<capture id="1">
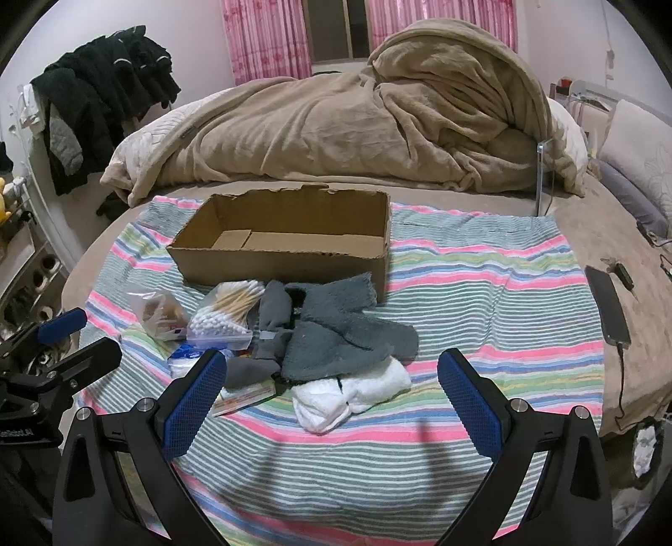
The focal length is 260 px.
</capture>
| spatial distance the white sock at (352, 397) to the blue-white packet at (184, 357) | 5.6 inches. |
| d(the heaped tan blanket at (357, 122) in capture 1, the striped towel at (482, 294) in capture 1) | 16.5 inches. |
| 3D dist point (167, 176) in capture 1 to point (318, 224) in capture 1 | 22.2 inches. |
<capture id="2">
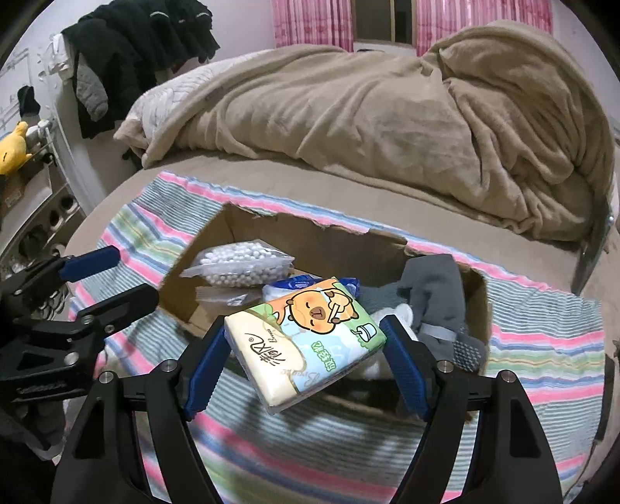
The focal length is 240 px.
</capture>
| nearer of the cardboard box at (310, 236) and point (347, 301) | Point (347, 301). |
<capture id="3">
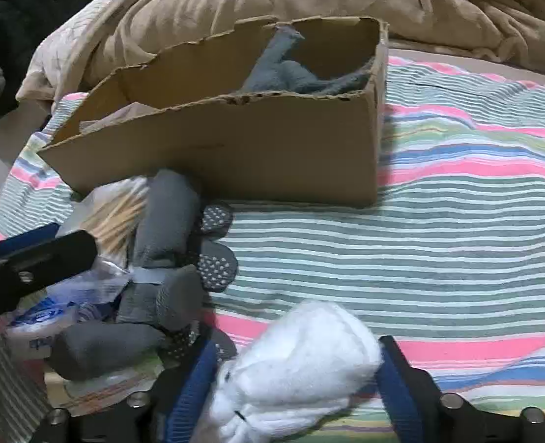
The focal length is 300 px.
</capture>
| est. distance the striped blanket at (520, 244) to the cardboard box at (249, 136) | 5.3 inches. |
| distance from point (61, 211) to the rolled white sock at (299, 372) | 10.2 inches. |
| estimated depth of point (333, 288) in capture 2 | 4.8 inches. |
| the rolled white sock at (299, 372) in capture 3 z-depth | 3.4 inches. |
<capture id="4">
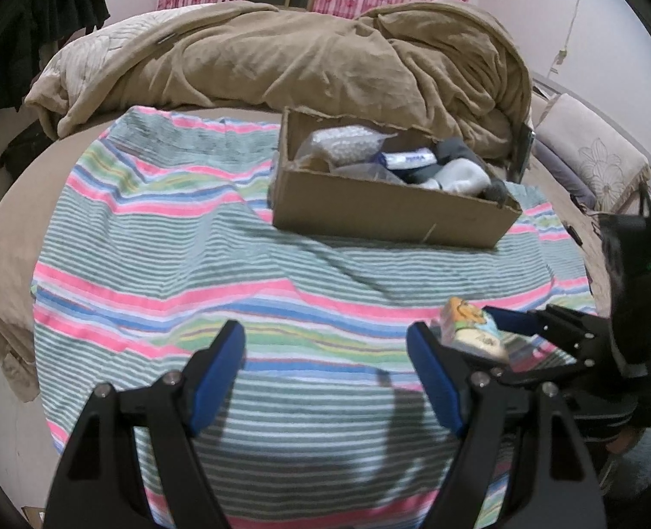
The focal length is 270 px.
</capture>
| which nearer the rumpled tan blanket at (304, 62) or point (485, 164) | Point (485, 164). |
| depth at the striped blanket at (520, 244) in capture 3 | 4.2 inches. |
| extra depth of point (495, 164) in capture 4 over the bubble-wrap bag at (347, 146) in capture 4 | 15.5 inches. |
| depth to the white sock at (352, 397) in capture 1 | 7.1 inches. |
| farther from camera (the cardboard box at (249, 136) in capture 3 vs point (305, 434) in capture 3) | The cardboard box at (249, 136) in capture 3. |
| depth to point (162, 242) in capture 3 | 5.4 inches. |
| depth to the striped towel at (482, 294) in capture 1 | 9.6 inches. |
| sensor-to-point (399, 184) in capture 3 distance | 5.8 inches. |
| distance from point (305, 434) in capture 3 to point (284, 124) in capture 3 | 4.7 inches. |
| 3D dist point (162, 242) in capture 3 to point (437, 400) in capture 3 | 5.0 inches. |
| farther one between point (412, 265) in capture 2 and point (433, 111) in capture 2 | Point (433, 111) in capture 2. |
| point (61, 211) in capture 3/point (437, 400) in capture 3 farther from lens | Point (61, 211) in capture 3. |
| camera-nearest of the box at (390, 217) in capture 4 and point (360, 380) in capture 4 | Point (360, 380) in capture 4. |
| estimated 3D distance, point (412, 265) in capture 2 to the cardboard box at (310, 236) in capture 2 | 3.6 inches. |
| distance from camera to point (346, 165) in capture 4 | 8.4 inches. |
